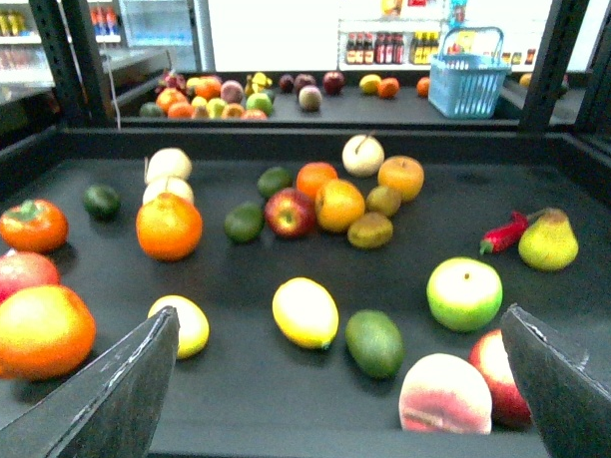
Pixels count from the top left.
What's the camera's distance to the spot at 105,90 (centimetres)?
107.4 cm

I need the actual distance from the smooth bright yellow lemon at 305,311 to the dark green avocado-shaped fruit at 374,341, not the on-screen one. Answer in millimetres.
83 mm

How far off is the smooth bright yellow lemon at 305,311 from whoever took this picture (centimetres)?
44.5 cm

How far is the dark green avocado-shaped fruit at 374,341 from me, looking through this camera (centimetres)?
41.5 cm

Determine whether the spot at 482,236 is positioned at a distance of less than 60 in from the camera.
Yes

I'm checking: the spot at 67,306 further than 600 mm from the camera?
No

